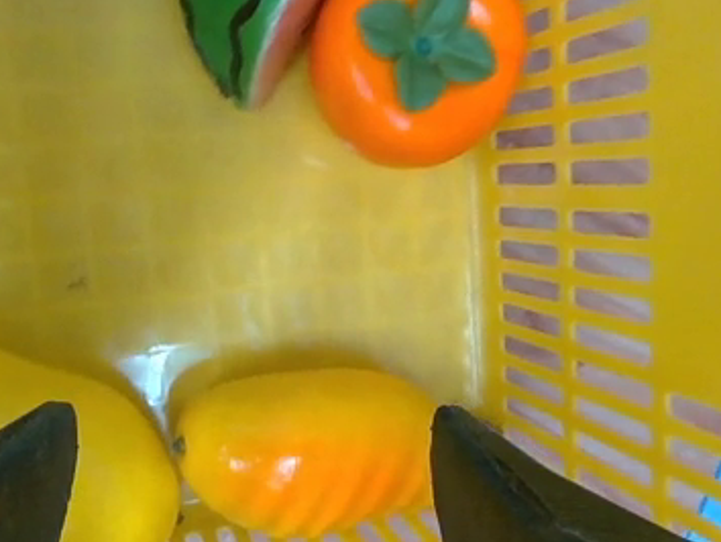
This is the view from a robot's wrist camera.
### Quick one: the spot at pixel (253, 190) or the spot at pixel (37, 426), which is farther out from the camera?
the spot at pixel (253, 190)

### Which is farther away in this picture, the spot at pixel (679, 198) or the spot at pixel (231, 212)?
the spot at pixel (231, 212)

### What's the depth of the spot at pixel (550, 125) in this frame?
31.8 centimetres

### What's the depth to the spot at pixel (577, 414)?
32.0 centimetres

